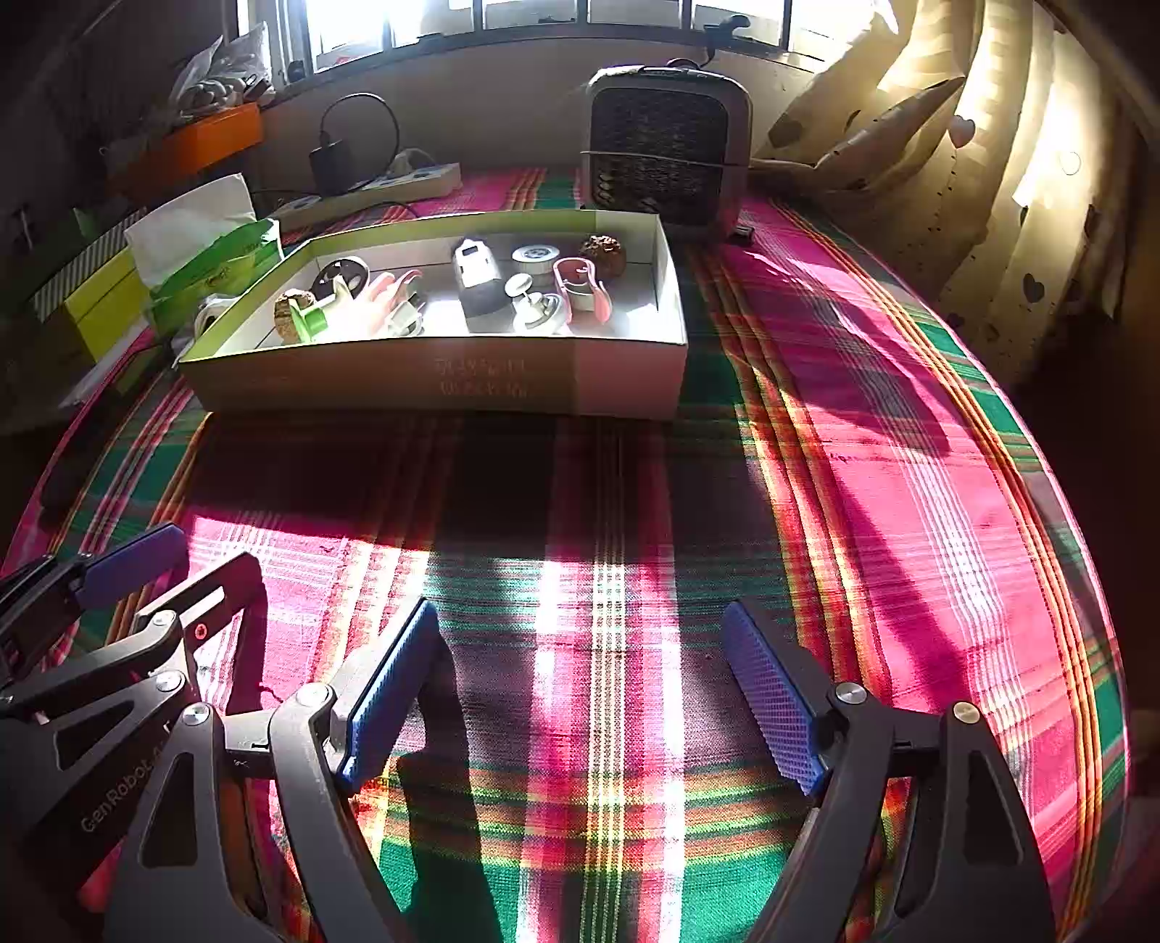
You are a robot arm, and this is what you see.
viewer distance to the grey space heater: 22cm.
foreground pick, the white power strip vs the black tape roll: The black tape roll.
